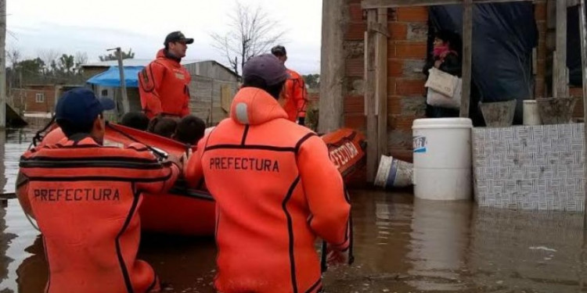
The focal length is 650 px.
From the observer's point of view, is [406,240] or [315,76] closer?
[406,240]

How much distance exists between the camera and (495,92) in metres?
8.35

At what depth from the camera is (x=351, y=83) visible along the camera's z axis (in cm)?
873

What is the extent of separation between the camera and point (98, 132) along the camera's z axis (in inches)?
124

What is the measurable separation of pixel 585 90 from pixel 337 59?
374cm

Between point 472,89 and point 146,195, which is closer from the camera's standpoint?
point 146,195

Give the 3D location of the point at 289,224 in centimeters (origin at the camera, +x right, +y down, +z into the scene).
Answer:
(-1, 32, 265)

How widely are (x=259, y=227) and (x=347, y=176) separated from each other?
524 centimetres

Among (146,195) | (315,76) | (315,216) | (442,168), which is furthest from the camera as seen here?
(315,76)

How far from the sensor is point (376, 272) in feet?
13.4

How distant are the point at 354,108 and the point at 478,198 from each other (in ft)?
8.11

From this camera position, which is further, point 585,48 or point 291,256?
point 585,48

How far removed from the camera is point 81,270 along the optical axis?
2.94 metres

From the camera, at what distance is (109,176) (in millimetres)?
2943

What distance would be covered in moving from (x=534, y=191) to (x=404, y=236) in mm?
2086

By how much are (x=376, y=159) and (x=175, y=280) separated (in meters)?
4.94

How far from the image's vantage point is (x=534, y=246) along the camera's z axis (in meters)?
4.81

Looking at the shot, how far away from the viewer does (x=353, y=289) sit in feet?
12.2

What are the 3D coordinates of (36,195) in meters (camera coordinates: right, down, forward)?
(-1.17, 0.22, 2.95)

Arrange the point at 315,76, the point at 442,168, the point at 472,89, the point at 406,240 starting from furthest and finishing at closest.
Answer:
the point at 315,76 > the point at 472,89 > the point at 442,168 > the point at 406,240

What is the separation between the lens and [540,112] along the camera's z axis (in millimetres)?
6598

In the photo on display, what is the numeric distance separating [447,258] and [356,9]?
4922 mm

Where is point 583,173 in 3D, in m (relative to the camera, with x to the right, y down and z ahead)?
(2.92, 0.28, 6.51)
